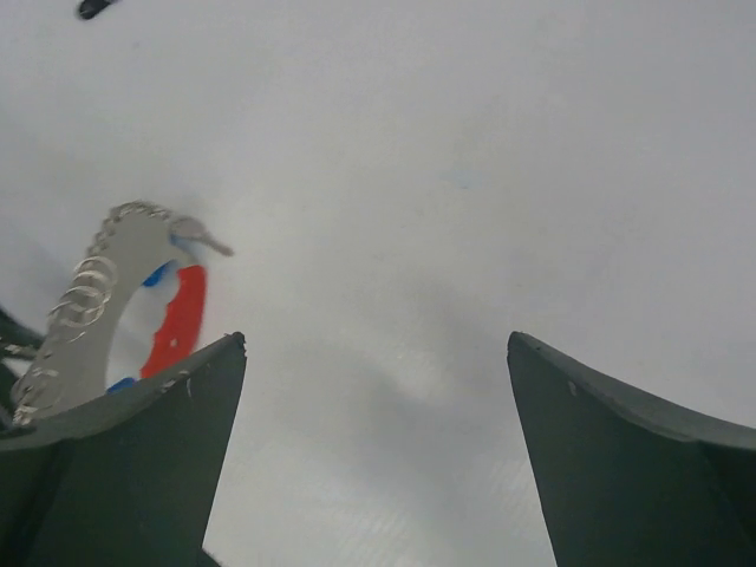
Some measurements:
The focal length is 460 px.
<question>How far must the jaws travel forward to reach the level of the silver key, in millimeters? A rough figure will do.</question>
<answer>About 175 mm</answer>
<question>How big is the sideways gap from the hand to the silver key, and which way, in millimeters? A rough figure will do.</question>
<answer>144 mm to the left</answer>
